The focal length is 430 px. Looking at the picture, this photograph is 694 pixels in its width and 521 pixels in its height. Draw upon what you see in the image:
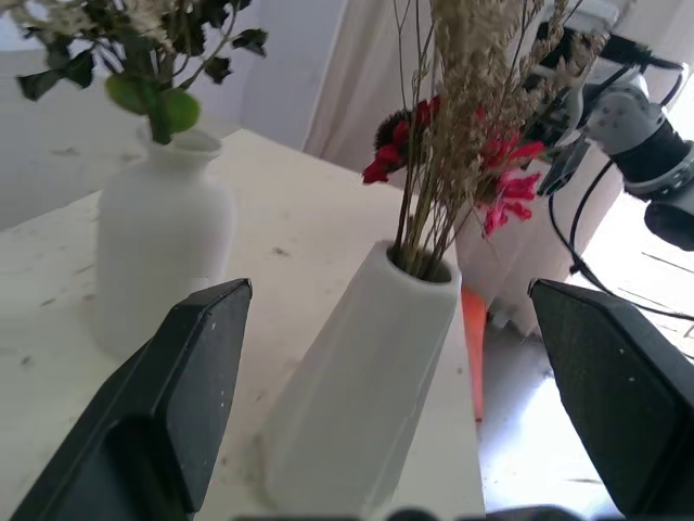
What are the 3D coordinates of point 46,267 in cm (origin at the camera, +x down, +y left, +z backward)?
(0.2, 21.7, -30.3)

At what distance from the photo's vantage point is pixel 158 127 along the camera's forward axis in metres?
0.21

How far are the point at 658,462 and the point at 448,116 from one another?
0.385 feet

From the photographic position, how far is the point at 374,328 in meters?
0.17

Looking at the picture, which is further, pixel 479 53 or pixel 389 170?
pixel 389 170

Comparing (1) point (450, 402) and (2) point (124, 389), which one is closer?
(2) point (124, 389)

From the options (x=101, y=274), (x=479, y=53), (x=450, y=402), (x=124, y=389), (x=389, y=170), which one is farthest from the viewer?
(x=450, y=402)

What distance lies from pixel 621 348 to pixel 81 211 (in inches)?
16.48

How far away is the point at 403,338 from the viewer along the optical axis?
17.1 centimetres

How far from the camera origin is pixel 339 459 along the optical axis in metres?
0.19

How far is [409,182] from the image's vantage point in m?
0.17

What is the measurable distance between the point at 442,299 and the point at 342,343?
47 millimetres

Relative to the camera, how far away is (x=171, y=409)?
6.0 centimetres

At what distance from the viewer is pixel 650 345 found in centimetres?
6.7

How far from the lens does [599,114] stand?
1.209ft

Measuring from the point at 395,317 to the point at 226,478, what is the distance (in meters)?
0.13

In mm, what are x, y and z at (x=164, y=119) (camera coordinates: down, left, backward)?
(-72, 91, -210)

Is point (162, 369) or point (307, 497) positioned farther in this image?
point (307, 497)

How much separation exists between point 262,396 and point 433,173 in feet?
0.60

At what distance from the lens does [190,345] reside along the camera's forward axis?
68 mm

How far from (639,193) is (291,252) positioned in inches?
13.27

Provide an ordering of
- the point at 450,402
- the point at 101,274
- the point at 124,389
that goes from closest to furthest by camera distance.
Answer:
the point at 124,389
the point at 101,274
the point at 450,402

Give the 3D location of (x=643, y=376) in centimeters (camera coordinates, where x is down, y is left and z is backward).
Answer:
(1.7, -4.5, -6.4)
